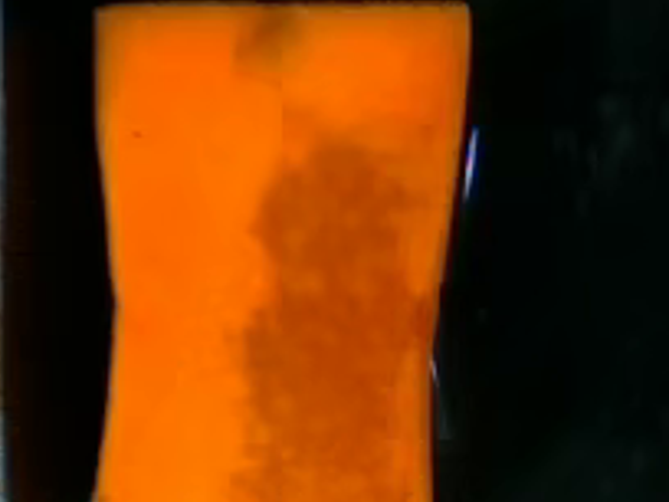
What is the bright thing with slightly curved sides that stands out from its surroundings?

A flat orange object

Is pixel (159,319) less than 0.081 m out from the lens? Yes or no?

No.

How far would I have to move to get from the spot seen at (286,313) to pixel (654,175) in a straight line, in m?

0.061 m.

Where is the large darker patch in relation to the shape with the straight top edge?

The darker patch is on the shape, mostly towards its right side.

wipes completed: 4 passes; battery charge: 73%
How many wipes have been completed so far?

4 passes have been completed.

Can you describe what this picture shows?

A bright orange, flat-looking shape with a darker brownish patch fills much of the view against a nearly black background.

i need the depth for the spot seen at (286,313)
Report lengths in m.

0.164 m.

